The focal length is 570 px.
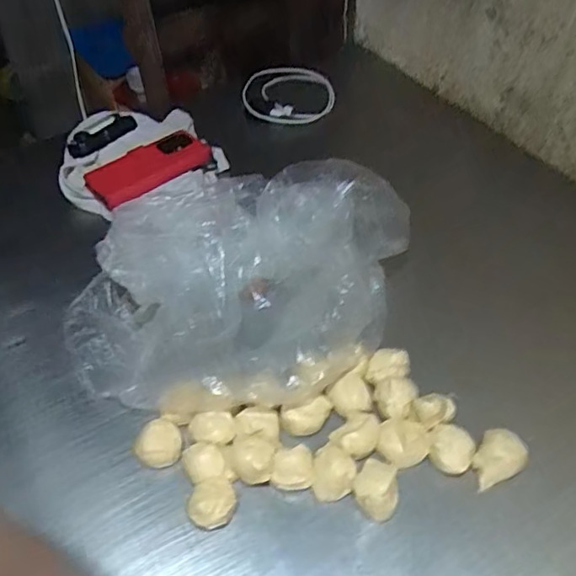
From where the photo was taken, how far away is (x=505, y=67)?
83.4cm

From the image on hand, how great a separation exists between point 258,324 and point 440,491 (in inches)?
9.84

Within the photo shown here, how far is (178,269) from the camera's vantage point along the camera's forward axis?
550mm

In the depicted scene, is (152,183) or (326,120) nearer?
(152,183)

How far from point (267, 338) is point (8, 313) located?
326 mm

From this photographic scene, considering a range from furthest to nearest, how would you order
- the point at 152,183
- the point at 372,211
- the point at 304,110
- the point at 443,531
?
the point at 304,110 → the point at 152,183 → the point at 372,211 → the point at 443,531

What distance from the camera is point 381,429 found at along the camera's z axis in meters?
0.548

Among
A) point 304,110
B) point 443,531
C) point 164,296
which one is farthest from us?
point 304,110

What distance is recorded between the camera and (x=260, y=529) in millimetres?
501

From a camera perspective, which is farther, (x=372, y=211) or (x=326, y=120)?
(x=326, y=120)

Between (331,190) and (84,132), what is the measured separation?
0.430 metres

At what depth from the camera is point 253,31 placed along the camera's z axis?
1.189 meters

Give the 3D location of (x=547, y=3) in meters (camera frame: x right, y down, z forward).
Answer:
(0.336, -0.367, 0.732)

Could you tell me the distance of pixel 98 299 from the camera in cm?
65.0

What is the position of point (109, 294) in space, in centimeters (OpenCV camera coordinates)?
(-20.4, 0.7, 64.7)

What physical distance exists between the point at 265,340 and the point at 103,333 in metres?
0.173

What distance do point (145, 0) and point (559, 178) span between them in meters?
0.709

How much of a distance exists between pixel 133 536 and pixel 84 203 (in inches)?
19.03

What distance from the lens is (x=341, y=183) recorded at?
595 millimetres

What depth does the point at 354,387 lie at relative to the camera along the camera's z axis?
580 mm

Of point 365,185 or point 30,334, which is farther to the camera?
point 30,334

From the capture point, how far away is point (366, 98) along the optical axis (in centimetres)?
97.0

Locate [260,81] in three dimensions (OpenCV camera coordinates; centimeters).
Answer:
(-4.5, -33.9, 93.0)
